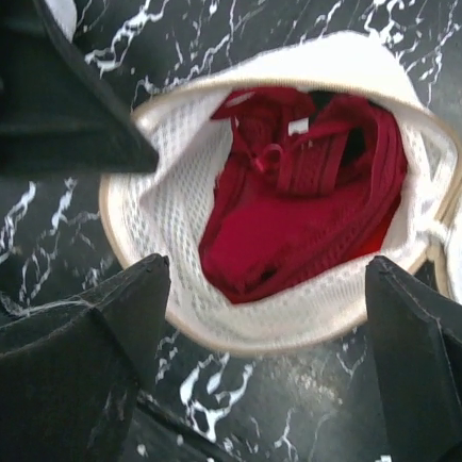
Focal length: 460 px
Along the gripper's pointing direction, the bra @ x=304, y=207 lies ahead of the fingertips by 0.088 m.
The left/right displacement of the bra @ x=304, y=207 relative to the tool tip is 0.018 m right.
